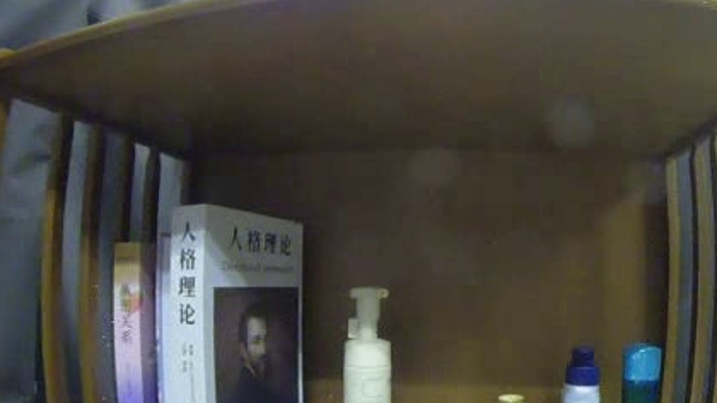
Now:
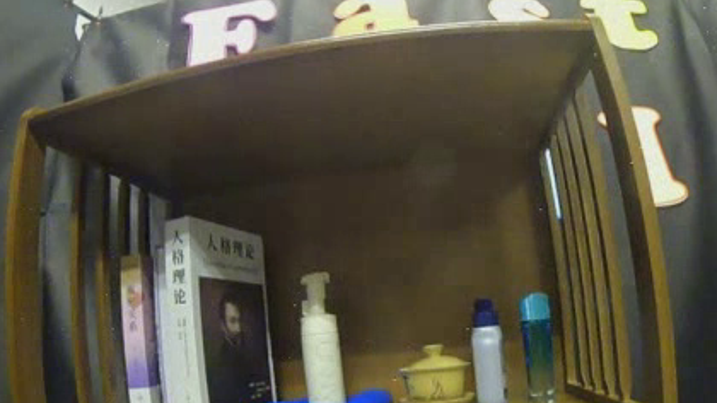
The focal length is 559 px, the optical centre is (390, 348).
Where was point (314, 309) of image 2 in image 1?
[364, 334]
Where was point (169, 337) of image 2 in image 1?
[172, 360]
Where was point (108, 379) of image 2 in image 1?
[92, 400]
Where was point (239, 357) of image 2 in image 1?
[261, 388]
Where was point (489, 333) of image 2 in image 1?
[585, 395]
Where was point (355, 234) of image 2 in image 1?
[426, 230]
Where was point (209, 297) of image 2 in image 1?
[226, 313]
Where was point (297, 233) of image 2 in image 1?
[351, 222]
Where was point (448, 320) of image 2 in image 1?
[532, 356]
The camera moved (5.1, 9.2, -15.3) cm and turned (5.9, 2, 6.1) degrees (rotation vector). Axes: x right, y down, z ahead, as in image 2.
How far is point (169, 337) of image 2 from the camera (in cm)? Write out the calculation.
In image 1: (172, 360)
Lens distortion: too large to triangulate
Depth ≈ 58.7 cm
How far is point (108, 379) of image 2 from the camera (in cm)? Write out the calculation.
In image 1: (92, 400)
Lens distortion: too large to triangulate
Depth ≈ 56.9 cm
